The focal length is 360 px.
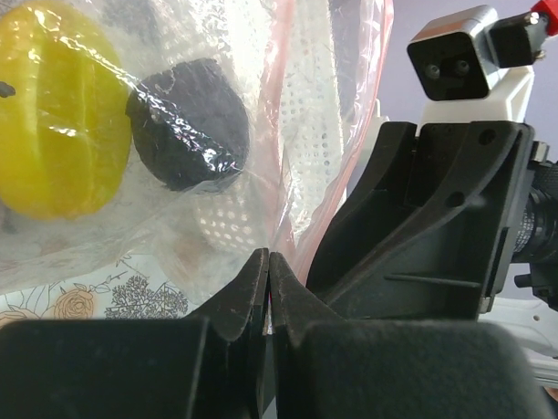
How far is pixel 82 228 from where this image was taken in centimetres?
22.6

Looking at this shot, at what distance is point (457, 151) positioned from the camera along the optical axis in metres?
0.179

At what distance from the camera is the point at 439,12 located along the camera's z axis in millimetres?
637

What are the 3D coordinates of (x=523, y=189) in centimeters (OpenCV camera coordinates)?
(11.9, -1.0, 17.4)

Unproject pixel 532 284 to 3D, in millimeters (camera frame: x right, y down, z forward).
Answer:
(187, 55, 264)

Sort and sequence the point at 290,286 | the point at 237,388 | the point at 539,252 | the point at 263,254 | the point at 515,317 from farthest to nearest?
the point at 515,317, the point at 539,252, the point at 263,254, the point at 290,286, the point at 237,388

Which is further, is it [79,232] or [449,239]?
[79,232]

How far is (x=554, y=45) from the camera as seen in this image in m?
0.590

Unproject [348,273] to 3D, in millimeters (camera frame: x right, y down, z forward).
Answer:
(31, 29, 161)

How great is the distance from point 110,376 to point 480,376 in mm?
31

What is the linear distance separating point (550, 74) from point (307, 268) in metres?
0.657

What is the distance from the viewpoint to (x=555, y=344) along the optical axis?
42.0cm

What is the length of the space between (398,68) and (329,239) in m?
0.607

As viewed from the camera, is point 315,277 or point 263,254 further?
point 315,277

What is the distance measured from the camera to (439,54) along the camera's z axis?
192mm

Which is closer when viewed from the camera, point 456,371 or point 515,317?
point 456,371

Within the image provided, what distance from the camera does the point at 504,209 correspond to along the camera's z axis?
165 millimetres

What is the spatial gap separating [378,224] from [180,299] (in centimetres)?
19.2

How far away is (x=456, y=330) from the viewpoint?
0.107 ft

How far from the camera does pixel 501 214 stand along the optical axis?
16.5cm

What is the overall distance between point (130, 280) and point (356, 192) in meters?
0.174

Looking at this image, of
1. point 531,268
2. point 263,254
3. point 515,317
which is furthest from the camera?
point 515,317

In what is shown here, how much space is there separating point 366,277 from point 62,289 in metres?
0.181
